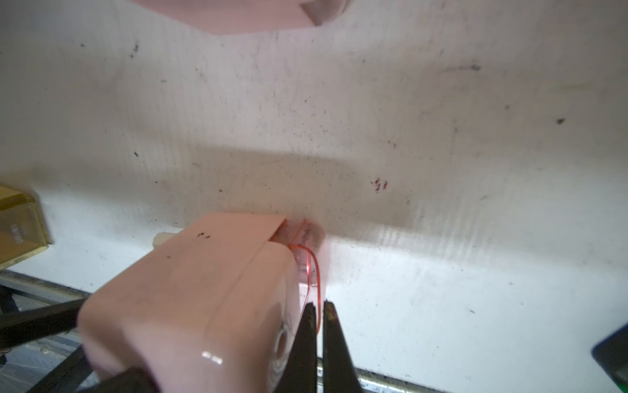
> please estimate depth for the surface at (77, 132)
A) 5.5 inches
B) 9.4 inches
A) 5.5 inches
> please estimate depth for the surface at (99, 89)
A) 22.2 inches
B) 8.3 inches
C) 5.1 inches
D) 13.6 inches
C) 5.1 inches
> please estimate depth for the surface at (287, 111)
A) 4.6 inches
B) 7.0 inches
A) 4.6 inches
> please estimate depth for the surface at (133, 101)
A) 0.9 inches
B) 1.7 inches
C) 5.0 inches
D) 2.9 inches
C) 5.0 inches
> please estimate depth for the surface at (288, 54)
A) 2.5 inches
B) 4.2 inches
B) 4.2 inches
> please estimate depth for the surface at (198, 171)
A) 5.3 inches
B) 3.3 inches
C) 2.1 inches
A) 5.3 inches
